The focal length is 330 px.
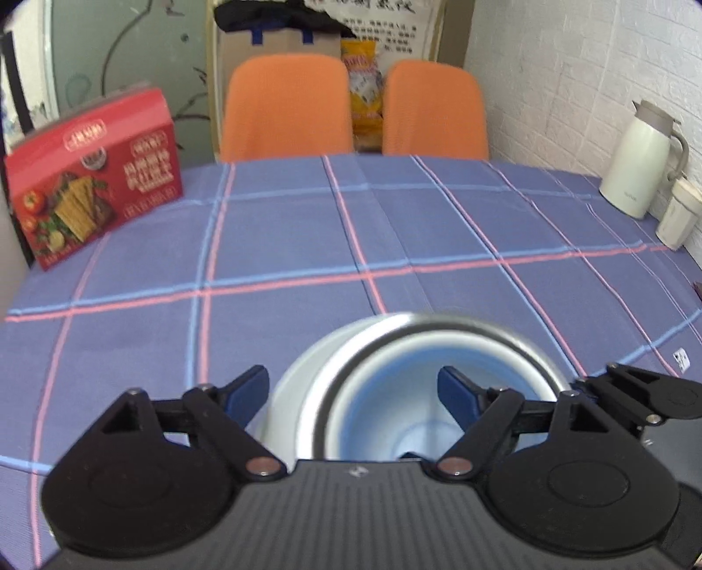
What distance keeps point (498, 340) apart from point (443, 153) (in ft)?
3.080

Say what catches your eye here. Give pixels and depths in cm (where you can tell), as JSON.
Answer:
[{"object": "white jug", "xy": [636, 162]}, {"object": "checked blue tablecloth", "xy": [306, 246], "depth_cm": 32.3}, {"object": "white-and-blue bowl", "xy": [395, 394], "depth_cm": 14.9}, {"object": "steel bowl", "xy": [442, 321], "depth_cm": 15.9}, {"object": "red cracker box", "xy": [96, 174], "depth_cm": 26.3}, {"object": "white plate", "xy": [294, 385]}]

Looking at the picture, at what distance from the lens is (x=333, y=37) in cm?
88.5

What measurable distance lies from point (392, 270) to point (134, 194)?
0.326 meters

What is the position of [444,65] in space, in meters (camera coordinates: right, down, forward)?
(0.259, -0.714, 0.833)

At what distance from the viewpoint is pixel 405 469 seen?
0.198 feet

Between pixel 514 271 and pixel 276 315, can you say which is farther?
pixel 514 271

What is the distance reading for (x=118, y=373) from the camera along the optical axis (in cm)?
19.5

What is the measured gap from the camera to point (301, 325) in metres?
0.252

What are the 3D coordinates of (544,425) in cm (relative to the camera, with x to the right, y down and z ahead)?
(5.6, 4.2, 8.4)

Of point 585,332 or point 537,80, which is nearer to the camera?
point 585,332

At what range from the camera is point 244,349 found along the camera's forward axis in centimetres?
23.0

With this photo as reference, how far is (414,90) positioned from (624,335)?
876mm

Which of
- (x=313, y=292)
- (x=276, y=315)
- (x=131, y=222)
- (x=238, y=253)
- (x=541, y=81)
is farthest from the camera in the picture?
(x=541, y=81)

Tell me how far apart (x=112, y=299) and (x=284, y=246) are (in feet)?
0.603

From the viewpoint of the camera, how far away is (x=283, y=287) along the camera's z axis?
279 mm

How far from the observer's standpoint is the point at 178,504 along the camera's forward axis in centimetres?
4.3

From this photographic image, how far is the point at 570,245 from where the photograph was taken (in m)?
0.384
